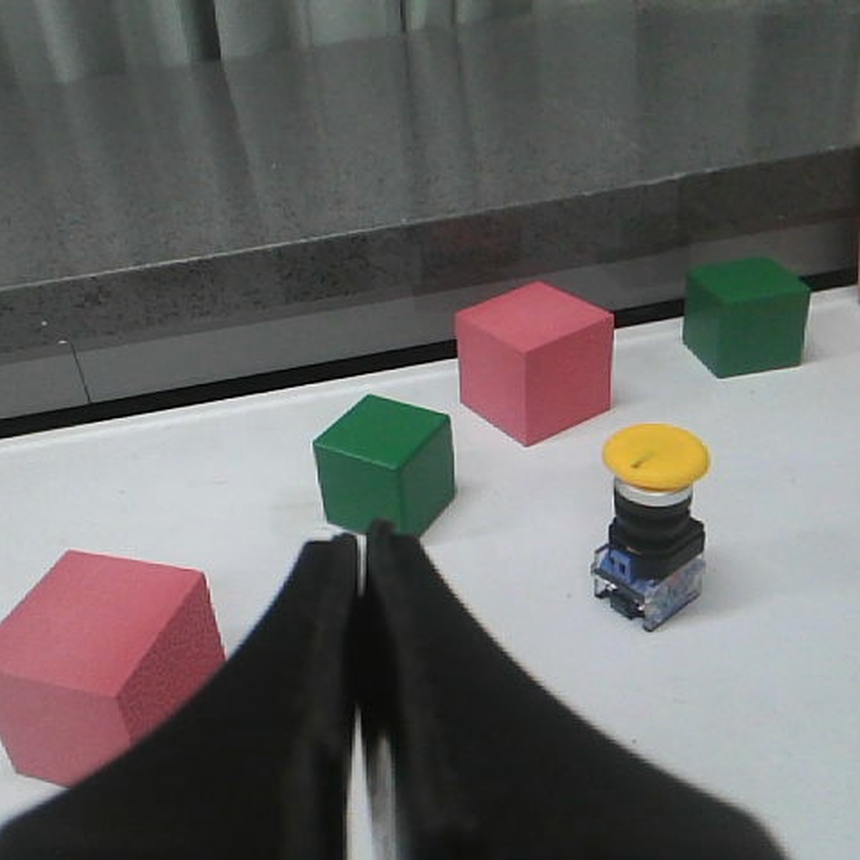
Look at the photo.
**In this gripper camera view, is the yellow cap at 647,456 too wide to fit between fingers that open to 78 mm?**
no

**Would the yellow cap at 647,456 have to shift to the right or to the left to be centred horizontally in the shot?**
left

